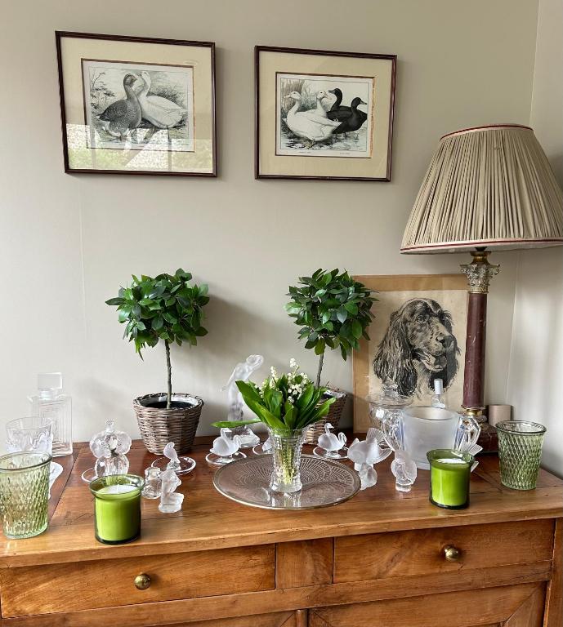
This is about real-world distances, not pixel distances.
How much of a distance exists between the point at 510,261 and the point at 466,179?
18.8 inches

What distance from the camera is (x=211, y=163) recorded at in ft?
4.81

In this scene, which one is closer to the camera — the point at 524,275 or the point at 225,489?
the point at 225,489

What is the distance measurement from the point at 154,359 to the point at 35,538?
62 centimetres

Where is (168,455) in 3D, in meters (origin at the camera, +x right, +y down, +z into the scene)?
(-0.28, 0.35, 1.23)

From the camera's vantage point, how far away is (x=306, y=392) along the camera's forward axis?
1.12m

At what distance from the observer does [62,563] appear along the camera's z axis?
38.0 inches

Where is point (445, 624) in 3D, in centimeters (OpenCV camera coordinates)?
(38, 72, 115)

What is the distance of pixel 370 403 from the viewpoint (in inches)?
60.2

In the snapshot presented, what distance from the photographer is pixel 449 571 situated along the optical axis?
1118mm

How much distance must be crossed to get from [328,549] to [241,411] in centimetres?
51

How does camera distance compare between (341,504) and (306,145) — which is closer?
(341,504)

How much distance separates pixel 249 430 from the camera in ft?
4.69

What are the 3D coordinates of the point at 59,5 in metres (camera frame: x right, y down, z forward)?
(-0.61, -0.84, 1.36)

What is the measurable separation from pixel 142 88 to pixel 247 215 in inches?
18.1

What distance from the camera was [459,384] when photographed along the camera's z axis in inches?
65.1

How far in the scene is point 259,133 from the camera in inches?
58.2

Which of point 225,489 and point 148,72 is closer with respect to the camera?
point 225,489

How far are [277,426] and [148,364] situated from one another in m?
0.57

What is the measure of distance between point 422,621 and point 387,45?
5.19ft

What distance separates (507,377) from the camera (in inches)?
65.8
